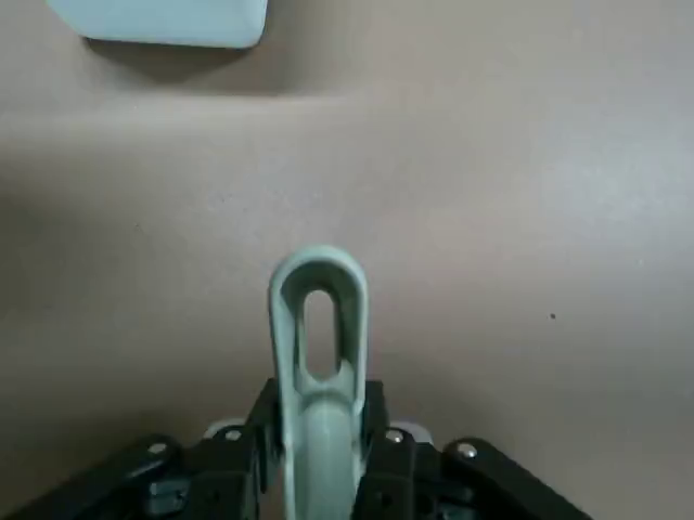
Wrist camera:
From the lens, point (522, 196) is about 28.8 centimeters away.
In this photo, of point (561, 419) and point (422, 99), the one closer to the camera is point (561, 419).
The distance separating point (568, 348) and point (133, 244) is roughly 28.8 centimeters.
From where the picture was taken, point (617, 111) is about 30.5 centimeters away.
The range from the camera to point (333, 176) is 28.6 centimeters.
Point (133, 244) is at a depth of 27.2 centimeters.
The camera is separated from point (568, 348) by 26.7 centimeters.
